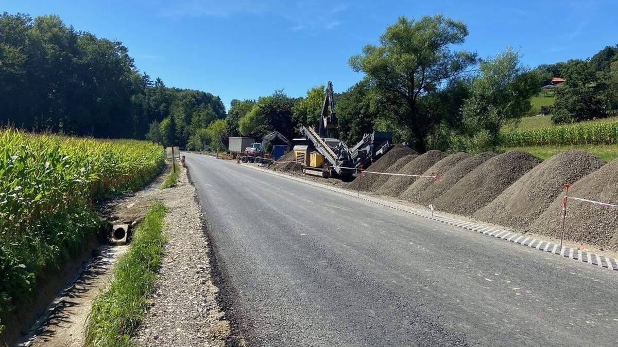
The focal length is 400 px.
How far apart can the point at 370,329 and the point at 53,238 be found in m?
6.91

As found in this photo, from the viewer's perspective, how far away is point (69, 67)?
6462 cm

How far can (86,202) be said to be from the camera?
12.4 m

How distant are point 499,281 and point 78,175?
1014 cm

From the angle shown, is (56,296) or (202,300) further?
(56,296)

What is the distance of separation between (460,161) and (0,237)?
52.4 feet

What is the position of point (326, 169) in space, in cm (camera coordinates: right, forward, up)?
(118, 2739, 25)

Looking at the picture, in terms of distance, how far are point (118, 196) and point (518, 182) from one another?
1624 centimetres

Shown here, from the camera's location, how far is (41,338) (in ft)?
18.6

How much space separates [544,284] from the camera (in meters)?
5.90

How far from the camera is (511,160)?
14.3 meters

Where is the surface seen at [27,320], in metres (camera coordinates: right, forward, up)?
(-4.20, 6.00, -2.20)

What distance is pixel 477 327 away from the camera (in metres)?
4.41

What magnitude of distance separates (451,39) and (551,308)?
29217 mm

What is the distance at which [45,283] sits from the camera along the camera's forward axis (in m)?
6.93

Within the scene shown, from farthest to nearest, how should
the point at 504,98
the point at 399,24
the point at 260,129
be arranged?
the point at 260,129 > the point at 399,24 > the point at 504,98

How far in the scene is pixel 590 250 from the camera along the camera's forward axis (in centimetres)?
815

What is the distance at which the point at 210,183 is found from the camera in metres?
23.2

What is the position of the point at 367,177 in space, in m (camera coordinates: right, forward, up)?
(3.27, 22.47, -0.20)

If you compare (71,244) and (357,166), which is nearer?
(71,244)

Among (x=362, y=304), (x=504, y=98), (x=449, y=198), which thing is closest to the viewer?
(x=362, y=304)

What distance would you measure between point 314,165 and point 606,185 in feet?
69.7

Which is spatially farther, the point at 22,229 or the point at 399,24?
the point at 399,24
